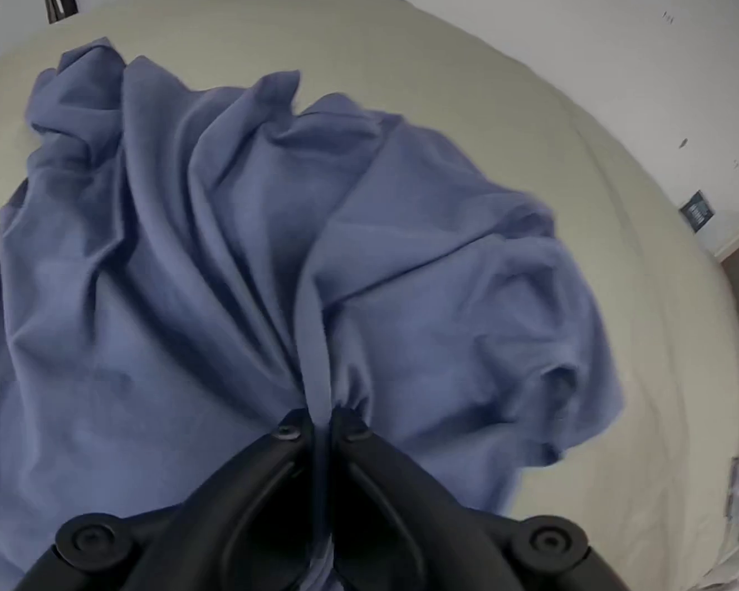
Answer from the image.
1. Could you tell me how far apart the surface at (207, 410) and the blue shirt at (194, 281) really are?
5.3 cm
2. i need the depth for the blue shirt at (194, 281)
11.6 cm
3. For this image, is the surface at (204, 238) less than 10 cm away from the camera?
No
